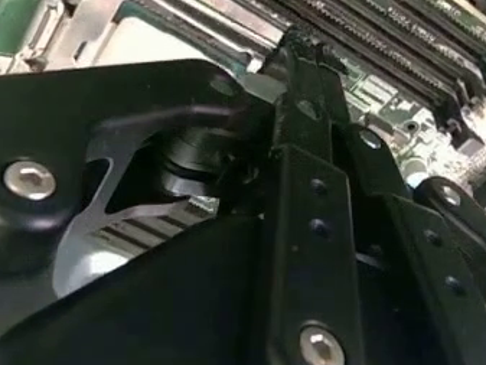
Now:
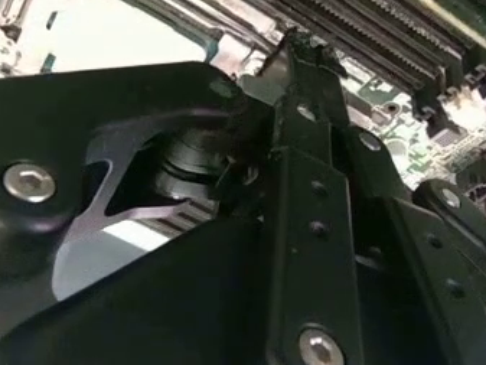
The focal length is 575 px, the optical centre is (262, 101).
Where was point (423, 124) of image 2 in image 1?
[445, 139]
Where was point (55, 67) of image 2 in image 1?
hidden
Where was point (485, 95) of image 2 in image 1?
out of view
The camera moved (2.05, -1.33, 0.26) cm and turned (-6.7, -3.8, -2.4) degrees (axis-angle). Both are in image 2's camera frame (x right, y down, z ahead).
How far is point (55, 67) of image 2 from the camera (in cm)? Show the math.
In image 1: hidden, so can't triangulate
Depth ~ 18.4 cm
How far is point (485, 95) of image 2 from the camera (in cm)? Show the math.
In image 1: out of view, so can't triangulate
Depth ~ 15.2 cm
